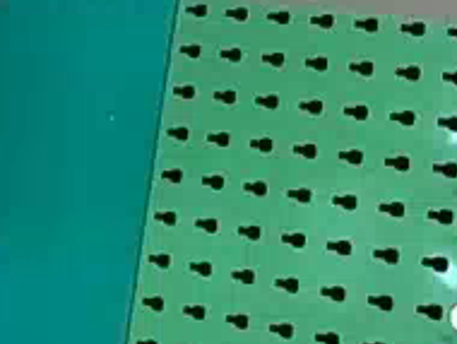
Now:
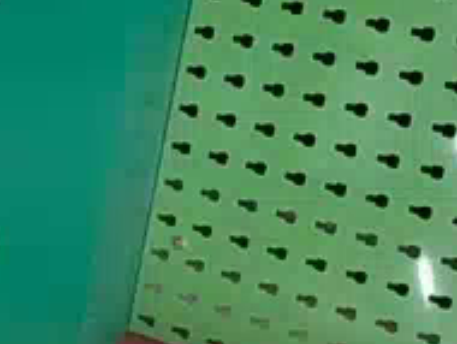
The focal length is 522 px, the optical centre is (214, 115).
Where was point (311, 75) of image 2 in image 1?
[282, 261]
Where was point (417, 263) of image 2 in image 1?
out of view
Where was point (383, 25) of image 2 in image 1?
[350, 202]
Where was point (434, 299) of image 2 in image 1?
out of view
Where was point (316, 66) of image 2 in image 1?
[286, 251]
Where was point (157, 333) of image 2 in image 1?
out of view
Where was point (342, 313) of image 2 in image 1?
out of view
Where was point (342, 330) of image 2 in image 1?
out of view
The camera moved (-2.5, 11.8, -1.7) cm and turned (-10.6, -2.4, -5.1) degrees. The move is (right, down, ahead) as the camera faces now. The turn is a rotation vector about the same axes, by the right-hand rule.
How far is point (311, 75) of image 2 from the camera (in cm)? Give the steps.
Match in image 1: (282, 261)
Lens distortion: small
Corrected for the turn = (282, 261) rotated by (10.6, 2.4, 5.1) degrees = (293, 168)
Disparity in y = 168 - 75 = 93 px
Pixels from centre = 168 - 115 = 53 px
Depth = (focal length × move down - pixels from centre × move ahead) / disparity = (522 × 11.8 - 53 × (-1.7)) / 93 = (6159.6 - (-90.1)) / 93 = 6249.7 / 93 = 67.2 cm
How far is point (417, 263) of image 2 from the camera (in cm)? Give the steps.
Match in image 1: out of view, so can't triangulate
Estimated depth ≈ 66.5 cm
